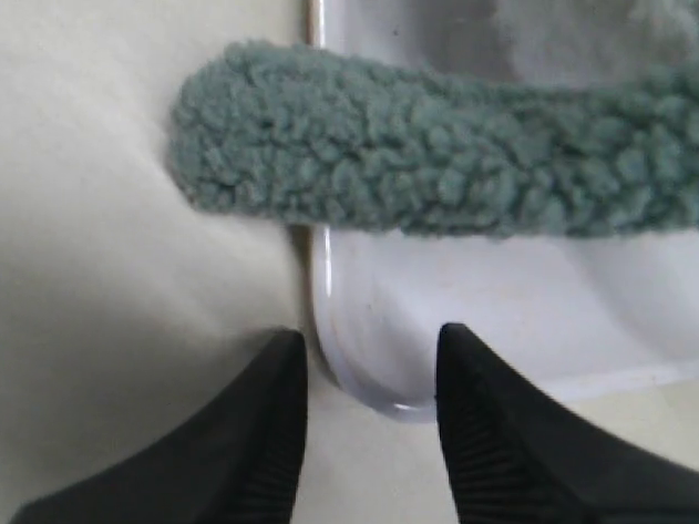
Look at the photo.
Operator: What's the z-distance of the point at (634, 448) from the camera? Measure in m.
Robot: 0.070 m
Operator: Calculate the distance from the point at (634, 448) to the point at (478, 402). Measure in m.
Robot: 0.023 m
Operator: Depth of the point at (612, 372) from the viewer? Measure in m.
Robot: 0.172 m
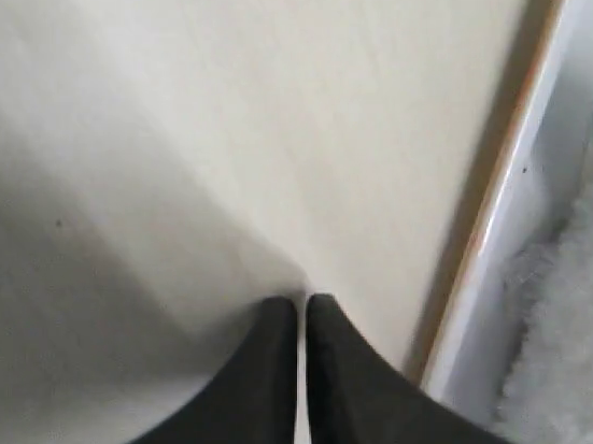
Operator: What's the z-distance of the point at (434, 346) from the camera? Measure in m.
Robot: 0.160 m
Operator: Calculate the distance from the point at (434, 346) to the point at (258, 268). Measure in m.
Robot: 0.071 m
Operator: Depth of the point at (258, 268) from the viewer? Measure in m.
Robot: 0.116 m
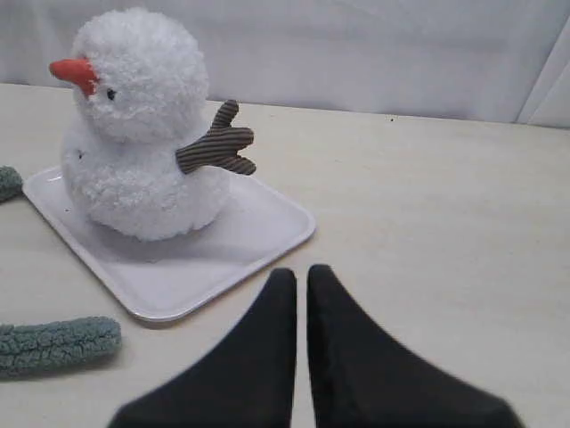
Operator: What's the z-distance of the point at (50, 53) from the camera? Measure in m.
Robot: 0.674 m
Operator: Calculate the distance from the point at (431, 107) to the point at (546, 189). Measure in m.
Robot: 0.232 m
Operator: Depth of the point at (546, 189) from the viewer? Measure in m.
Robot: 0.538 m
